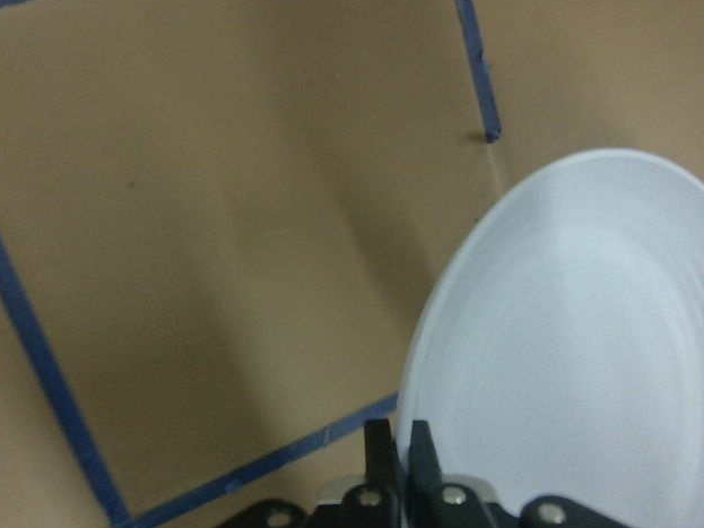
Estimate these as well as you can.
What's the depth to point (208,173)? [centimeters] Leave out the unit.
24.5

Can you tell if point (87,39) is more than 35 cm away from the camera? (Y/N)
N.

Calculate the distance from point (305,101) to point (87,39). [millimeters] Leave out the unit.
97

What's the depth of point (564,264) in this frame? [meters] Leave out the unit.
0.204

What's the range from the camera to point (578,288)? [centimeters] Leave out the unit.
20.8

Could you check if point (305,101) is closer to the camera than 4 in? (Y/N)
N.

